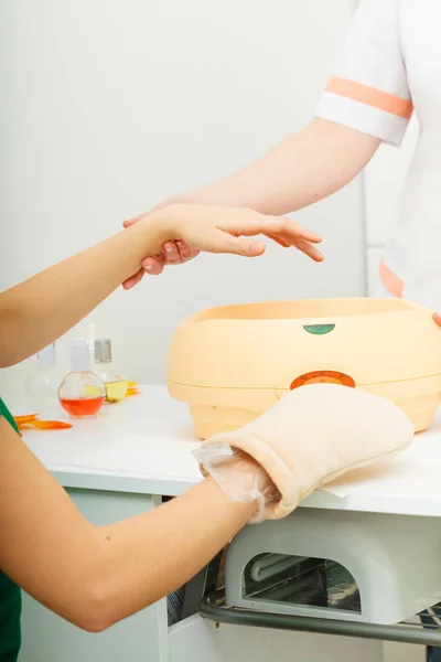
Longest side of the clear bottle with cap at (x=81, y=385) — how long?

Approx. 0.4 ft.

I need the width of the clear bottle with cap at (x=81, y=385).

Approx. 0.2 ft.

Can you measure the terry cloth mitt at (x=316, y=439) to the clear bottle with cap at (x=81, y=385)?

Approx. 2.4 ft.

